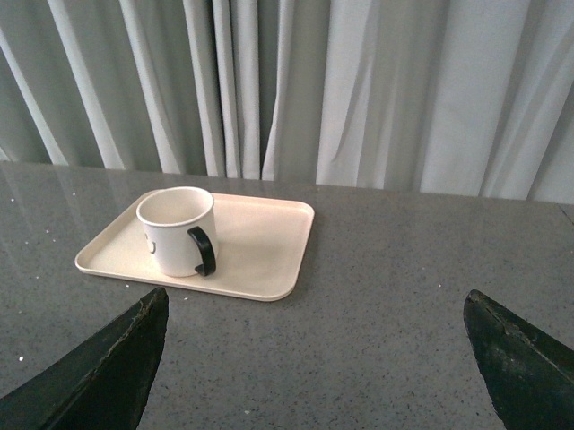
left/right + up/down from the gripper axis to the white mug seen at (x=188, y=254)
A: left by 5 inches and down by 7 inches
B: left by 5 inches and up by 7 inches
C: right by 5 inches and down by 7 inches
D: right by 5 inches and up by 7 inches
A
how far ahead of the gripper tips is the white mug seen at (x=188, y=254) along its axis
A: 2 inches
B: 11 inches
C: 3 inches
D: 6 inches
B
